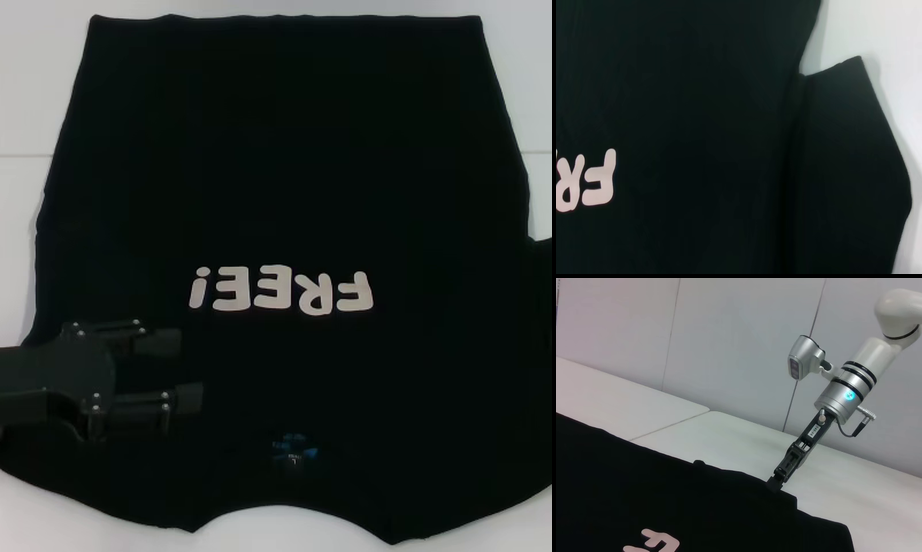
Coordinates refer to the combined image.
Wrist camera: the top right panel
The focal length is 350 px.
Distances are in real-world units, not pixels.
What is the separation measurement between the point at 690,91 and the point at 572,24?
0.196m

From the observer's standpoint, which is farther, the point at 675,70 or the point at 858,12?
the point at 675,70

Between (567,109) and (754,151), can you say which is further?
(567,109)

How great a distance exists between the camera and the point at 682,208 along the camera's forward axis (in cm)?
25.2

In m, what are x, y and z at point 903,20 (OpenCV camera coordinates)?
(0.102, -0.075, 0.222)

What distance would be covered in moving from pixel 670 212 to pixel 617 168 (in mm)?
68

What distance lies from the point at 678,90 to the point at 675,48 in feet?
0.138

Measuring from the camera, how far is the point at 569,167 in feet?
1.033

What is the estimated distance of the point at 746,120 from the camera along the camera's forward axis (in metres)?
0.250

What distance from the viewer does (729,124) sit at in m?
0.256

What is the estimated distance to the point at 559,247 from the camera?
29.2 cm

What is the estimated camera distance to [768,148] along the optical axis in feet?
0.776

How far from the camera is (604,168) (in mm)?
296

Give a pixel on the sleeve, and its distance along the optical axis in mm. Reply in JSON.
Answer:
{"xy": [848, 170], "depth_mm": 209}

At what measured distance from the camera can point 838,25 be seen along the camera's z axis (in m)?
0.241

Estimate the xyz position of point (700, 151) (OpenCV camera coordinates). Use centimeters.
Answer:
(-3.1, 1.0, 25.9)

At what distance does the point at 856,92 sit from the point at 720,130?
9.9 cm
